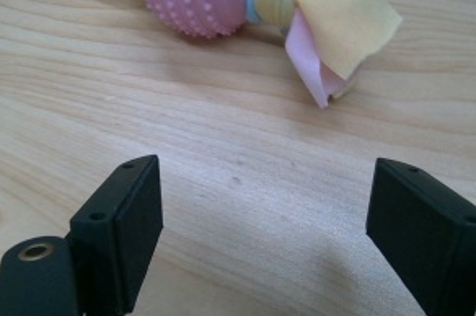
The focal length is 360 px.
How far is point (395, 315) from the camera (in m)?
0.110
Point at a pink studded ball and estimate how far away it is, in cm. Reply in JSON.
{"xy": [196, 2], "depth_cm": 13.6}
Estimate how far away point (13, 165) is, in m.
0.137
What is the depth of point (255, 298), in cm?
11.3
